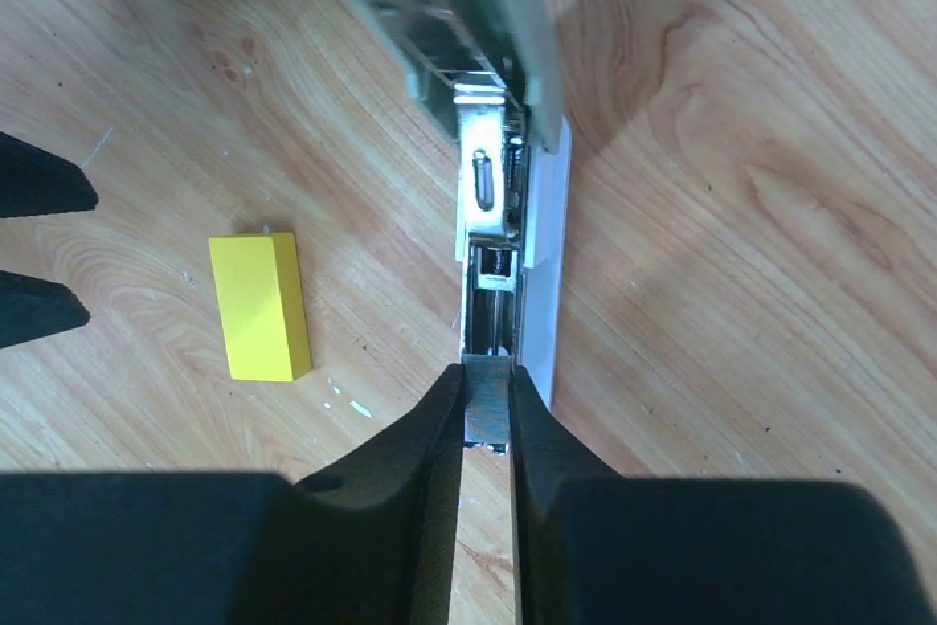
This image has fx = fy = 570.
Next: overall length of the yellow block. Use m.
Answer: approximately 0.050 metres
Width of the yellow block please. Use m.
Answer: approximately 0.028 metres
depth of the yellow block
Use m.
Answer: approximately 0.184 metres
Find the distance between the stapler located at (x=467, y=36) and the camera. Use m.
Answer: approximately 0.100 metres
